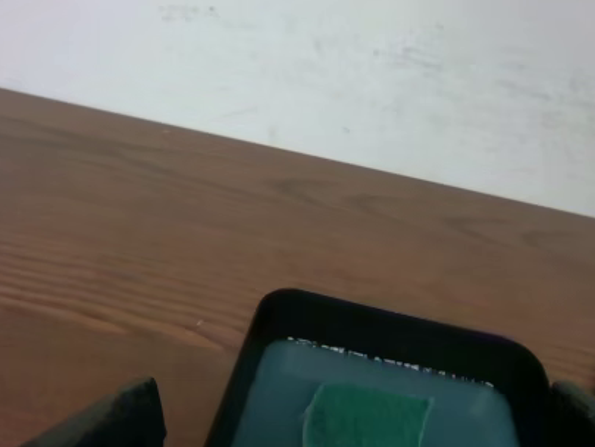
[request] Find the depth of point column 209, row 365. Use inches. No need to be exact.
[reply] roughly 12 inches
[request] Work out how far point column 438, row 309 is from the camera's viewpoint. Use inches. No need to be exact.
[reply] roughly 15 inches
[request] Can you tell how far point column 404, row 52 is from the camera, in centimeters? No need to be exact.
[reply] roughly 52 centimeters
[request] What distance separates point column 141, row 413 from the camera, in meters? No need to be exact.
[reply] roughly 0.09 meters
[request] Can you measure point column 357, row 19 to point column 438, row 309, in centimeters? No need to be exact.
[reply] roughly 32 centimeters
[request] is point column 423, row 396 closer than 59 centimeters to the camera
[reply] yes
